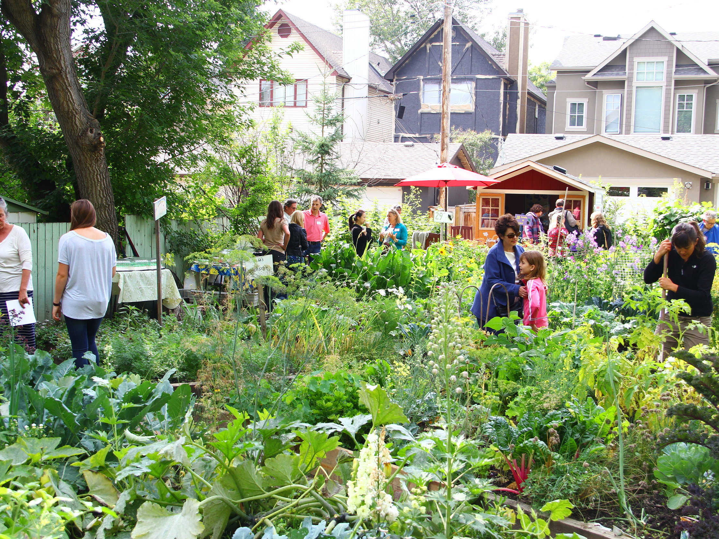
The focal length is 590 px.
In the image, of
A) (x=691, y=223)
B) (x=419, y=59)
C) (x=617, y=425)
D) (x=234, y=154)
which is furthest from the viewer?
(x=419, y=59)

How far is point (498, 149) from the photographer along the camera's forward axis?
2947 centimetres

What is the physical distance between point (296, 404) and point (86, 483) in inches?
49.4

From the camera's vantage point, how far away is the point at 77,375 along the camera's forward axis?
8.94ft

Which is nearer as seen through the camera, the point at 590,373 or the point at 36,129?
the point at 590,373

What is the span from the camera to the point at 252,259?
2934 mm

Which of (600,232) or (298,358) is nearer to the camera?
(298,358)

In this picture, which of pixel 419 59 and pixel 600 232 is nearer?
pixel 600 232

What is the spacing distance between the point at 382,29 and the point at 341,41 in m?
10.0

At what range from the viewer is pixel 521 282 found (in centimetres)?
493

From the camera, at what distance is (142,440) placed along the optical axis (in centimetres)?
188

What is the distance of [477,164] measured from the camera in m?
28.8

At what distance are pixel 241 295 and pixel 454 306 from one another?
112 centimetres

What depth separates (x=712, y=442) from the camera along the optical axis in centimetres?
176

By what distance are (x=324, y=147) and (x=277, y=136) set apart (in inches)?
69.4

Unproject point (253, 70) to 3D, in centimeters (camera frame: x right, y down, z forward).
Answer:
(-169, -318, 942)

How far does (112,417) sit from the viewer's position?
206 cm

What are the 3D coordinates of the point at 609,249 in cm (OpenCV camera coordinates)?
(308, -24, 722)

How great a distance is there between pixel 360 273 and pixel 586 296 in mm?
2568

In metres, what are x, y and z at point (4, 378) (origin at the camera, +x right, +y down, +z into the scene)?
(-1.60, 0.49, 2.67)

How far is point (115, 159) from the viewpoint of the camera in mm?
8470

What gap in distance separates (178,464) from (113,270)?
3.00 metres

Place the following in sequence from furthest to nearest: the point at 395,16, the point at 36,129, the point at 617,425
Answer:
the point at 395,16
the point at 36,129
the point at 617,425
